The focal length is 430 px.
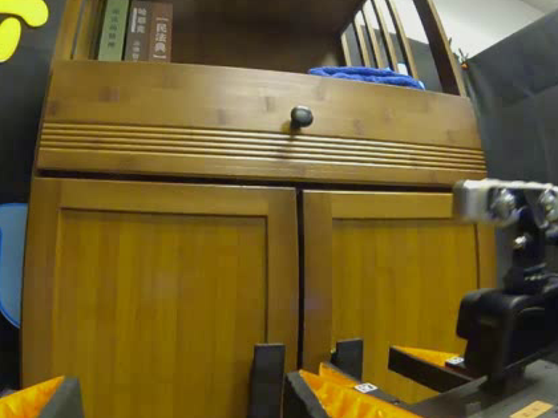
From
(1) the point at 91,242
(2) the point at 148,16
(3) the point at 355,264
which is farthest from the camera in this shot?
(2) the point at 148,16

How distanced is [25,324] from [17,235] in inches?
17.81

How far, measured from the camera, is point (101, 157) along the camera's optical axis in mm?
400

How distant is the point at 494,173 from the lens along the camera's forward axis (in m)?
1.353

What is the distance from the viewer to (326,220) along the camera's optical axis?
460mm

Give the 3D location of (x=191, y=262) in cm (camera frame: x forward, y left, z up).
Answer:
(40.9, 8.4, -6.0)

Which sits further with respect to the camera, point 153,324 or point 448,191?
point 448,191

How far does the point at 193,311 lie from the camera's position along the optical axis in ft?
1.315

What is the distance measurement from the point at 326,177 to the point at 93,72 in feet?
0.970

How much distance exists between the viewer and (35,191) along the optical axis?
365mm

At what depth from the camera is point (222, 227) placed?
42.5 cm

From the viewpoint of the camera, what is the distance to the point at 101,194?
389 millimetres

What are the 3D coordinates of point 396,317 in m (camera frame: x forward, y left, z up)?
(0.472, -0.142, -0.143)

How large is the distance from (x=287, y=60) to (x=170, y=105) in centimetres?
59.7

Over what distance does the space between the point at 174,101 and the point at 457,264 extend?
41.3cm

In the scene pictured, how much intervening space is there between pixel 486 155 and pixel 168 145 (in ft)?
4.311

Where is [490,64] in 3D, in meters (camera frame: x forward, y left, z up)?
(1.398, -0.841, 0.583)

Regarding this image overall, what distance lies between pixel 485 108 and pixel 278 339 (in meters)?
1.391

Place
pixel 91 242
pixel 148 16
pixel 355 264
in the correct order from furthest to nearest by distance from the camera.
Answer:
pixel 148 16 → pixel 355 264 → pixel 91 242

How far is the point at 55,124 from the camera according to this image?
0.393 metres

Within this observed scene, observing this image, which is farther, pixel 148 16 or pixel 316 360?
pixel 148 16

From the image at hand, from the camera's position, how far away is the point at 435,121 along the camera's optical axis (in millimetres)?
538
